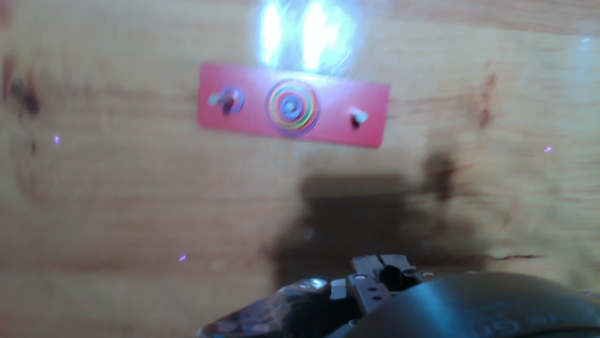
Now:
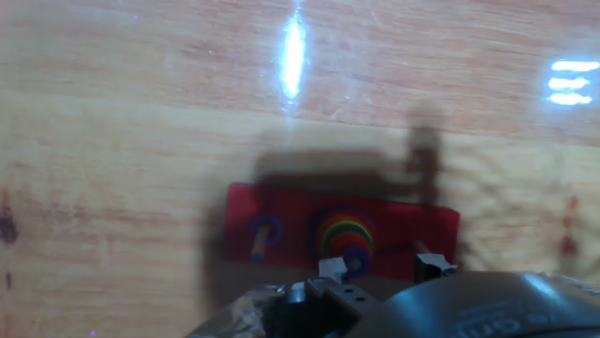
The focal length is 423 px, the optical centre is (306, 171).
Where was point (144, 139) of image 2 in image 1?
[134, 28]
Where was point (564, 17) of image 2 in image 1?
out of view
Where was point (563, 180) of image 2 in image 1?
[481, 59]
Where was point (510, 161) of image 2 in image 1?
[434, 42]
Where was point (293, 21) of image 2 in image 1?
out of view
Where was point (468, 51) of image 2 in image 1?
out of view
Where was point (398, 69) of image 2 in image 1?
out of view
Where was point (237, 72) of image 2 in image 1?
out of view
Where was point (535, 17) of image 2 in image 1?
out of view
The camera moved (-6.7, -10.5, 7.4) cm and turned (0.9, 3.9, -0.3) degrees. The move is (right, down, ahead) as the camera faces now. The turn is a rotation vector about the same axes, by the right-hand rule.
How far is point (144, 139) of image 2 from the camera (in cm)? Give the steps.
In image 1: (134, 28)
Lens distortion: small
With the camera's turn undone = (134, 28) rotated by (-0.9, -3.9, 0.3) degrees = (101, 30)
Disparity in y = 30 - 139 = -109 px
Pixels from centre = 30 - 171 = -141 px
Depth = (focal length × move down - pixels from centre × move ahead) / disparity = (423 × (-10.5) - (-141) × 7.4) / (-109) = (-4441.5 - (-1043.4)) / (-109) = -3398.1 / (-109) = 31.2 cm
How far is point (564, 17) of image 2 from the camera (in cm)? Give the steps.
In image 1: out of view, so can't triangulate
Depth by eye ≈ 32.0 cm
